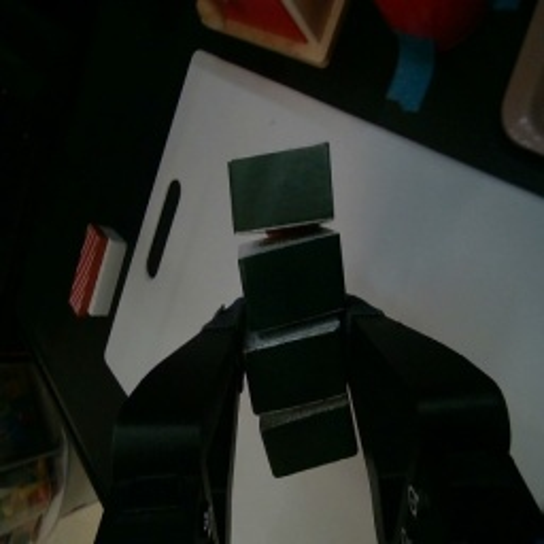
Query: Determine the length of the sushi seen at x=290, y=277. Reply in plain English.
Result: Along its longest axis, the sushi seen at x=290, y=277 measures 3.3 cm.
